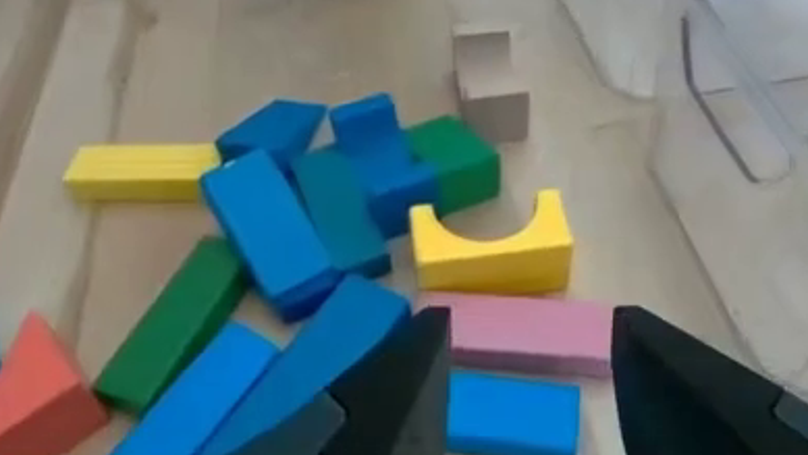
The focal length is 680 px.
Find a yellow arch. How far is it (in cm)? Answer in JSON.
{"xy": [489, 252], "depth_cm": 25.5}
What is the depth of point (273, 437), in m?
0.065
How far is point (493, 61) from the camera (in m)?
0.346
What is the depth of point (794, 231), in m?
0.292
